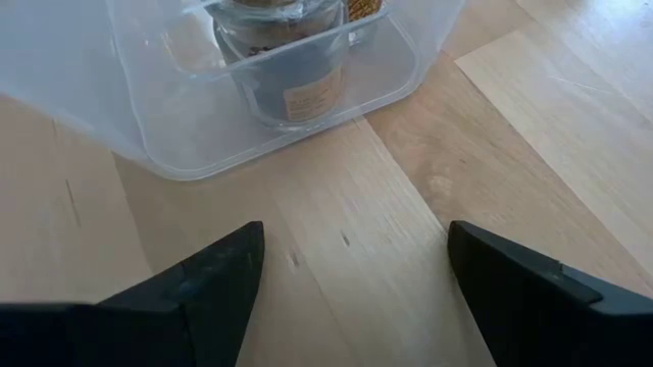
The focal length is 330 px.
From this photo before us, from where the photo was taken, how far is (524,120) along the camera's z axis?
13.0 centimetres

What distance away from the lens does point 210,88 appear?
5.54 inches

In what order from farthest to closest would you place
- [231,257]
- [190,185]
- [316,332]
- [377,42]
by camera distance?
[377,42] → [190,185] → [316,332] → [231,257]

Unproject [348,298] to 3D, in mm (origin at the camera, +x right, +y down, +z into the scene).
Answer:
(7, 37, 106)

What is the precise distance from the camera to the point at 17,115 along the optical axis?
0.456ft

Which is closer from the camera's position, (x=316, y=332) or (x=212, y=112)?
(x=316, y=332)

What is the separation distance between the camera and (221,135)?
0.431 ft

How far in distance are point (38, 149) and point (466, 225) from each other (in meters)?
0.163

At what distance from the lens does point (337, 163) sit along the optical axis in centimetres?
12.5

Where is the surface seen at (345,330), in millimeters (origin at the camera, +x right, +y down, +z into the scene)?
(6, 46, 103)

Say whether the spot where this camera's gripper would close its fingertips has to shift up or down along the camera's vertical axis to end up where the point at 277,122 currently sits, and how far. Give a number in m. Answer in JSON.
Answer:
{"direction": "up", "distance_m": 0.040}

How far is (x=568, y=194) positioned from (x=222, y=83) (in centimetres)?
14.0

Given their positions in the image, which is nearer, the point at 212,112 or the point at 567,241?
the point at 567,241

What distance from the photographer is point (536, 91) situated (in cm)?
13.5

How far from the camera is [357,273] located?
10.9 centimetres

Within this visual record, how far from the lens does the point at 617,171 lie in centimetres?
12.0

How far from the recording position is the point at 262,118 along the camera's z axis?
11.9 centimetres

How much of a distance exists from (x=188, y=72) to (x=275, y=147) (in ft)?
0.181

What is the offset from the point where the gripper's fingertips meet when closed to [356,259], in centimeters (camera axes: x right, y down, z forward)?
(-0.1, 0.7, 0.2)

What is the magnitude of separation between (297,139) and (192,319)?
0.266 feet

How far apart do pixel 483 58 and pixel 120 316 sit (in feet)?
0.506

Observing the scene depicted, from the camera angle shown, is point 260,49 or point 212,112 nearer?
point 260,49

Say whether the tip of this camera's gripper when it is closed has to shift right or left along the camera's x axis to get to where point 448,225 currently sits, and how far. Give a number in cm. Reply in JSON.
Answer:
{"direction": "right", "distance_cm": 3.1}

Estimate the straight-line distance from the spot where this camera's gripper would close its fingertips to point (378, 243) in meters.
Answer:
0.008

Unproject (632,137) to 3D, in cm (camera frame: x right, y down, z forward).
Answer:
(11.6, -1.7, 12.5)

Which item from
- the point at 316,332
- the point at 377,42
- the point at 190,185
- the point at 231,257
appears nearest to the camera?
the point at 231,257
